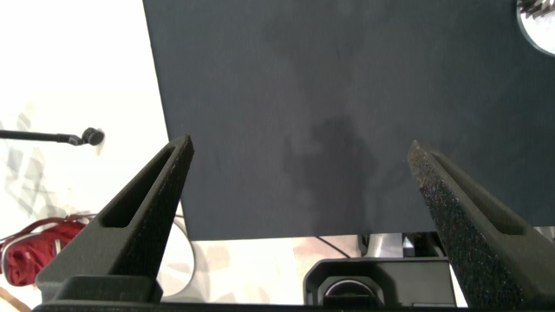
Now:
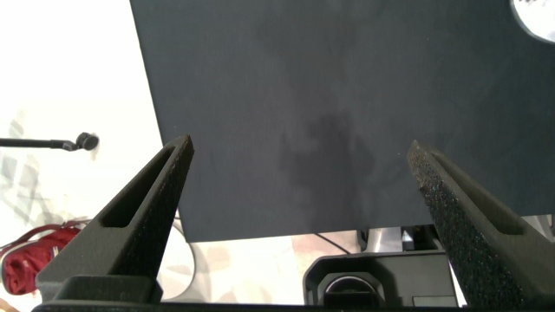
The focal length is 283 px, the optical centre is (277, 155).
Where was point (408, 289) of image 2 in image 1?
[408, 295]
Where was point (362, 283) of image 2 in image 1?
[361, 287]
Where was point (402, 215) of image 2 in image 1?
[405, 221]
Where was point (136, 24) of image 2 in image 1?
[148, 23]
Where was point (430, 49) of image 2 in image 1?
[438, 57]
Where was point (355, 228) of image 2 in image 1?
[356, 232]
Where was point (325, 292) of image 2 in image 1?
[325, 295]
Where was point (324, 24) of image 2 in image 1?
[334, 29]
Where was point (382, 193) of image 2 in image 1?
[385, 198]
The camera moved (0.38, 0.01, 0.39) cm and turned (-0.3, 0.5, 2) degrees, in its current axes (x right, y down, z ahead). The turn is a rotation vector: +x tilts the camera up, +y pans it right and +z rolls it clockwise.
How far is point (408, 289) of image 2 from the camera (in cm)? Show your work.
In image 1: (408, 295)
Lens distortion: small
With the camera's turn undone = (408, 295) rotated by (0.3, -0.5, -2) degrees = (409, 288)
Parallax in x = 409 - 408 = 1 px, too small to triangulate
Depth ~ 45.2 cm
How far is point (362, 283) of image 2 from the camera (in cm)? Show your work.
In image 1: (361, 287)
Lens distortion: small
With the camera's turn undone = (361, 287) rotated by (0.3, -0.5, -2) degrees = (363, 282)
Parallax in x = 363 - 362 = 1 px, too small to triangulate
Depth ~ 43.8 cm
